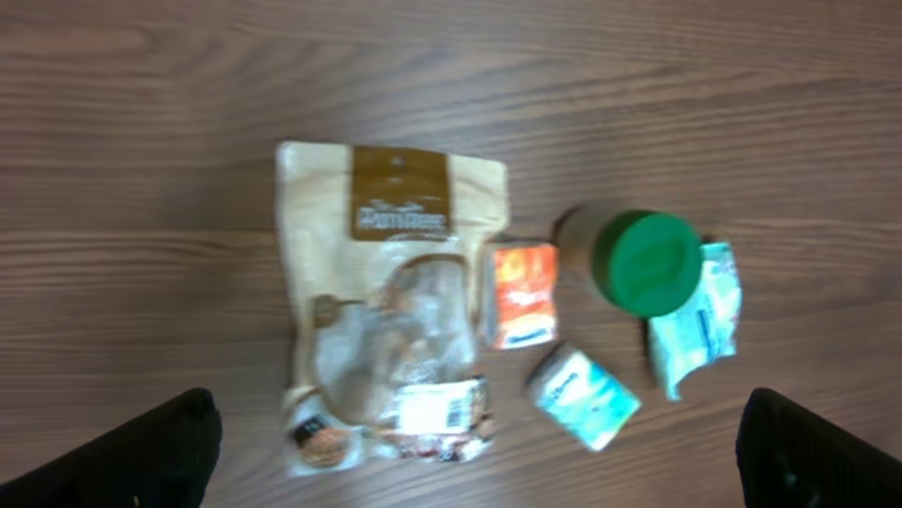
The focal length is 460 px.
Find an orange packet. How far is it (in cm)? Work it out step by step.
Pixel: (524, 265)
Edge pixels: (521, 346), (523, 246)
Span in the image = √((523 − 521)² + (346 − 246)²) = 100 px
Real span ≈ 7.2 cm
Distance from the camera = focal length × real span / span in the image = 460 × 7.2 / 100 = 33.1 cm
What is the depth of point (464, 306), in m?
0.321
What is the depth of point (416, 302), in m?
0.313
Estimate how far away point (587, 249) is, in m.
0.299
